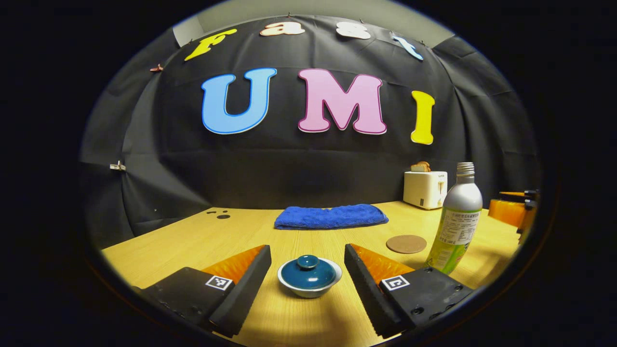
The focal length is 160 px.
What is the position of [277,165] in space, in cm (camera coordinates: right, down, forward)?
(-11.7, -4.4, 56.9)

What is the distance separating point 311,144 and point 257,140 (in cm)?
20.5

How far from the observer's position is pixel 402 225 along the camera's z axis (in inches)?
14.61

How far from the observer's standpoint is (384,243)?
292mm

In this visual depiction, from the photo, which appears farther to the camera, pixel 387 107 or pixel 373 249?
pixel 387 107

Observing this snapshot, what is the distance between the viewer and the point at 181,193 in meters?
0.523

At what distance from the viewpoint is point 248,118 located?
0.508 metres

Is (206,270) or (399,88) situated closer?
(206,270)

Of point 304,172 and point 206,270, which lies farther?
point 304,172

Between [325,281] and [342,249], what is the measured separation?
0.178 metres

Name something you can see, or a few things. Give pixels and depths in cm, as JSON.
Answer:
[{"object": "folded blue towel", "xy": [331, 216], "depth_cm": 46.3}, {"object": "round cork coaster", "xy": [406, 244], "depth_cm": 25.9}, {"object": "wooden table", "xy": [193, 245], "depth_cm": 25.3}, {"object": "white teacup", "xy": [308, 287], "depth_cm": 12.2}]

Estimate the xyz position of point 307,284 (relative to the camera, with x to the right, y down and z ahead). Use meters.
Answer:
(-0.001, 0.133, 0.125)

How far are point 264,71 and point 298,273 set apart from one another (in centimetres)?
71.4

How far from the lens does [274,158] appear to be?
562 mm

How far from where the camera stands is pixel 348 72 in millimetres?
504

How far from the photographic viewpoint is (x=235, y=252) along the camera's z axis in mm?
264

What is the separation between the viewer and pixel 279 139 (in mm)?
547

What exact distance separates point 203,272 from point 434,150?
3.029 feet
